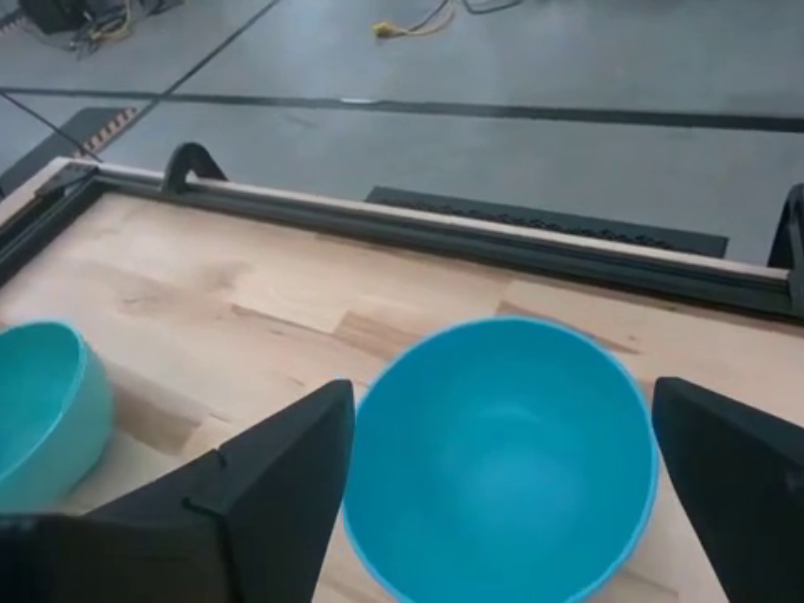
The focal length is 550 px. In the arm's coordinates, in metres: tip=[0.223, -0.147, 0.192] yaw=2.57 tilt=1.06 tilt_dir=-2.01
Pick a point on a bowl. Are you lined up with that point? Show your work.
Bowl: at (505, 463)
Where the gripper would land if lowered straight down: (564, 583)
Offset right in the picture ≈ -0.027 m
Offset up in the picture ≈ 0.070 m
Picture right, in the arm's axes = (cos(yaw), sin(yaw)) = (cos(2.57), sin(2.57)) = (-0.841, 0.541)
Picture up, in the arm's axes = (-sin(yaw), cos(yaw)) = (-0.541, -0.841)
Move = offset right * picture right + offset up * picture up = -0.027 * (-0.841, 0.541) + 0.070 * (-0.541, -0.841) = (-0.015, -0.073) m
Goal = tip + move = (0.223, -0.147) + (-0.015, -0.073) = (0.208, -0.220) m
Length of the move = sqrt((-0.015)^2 + (-0.073)^2) = 0.075 m
Lined up (within 0.02 m)? 0.075 >= 0.02, so no
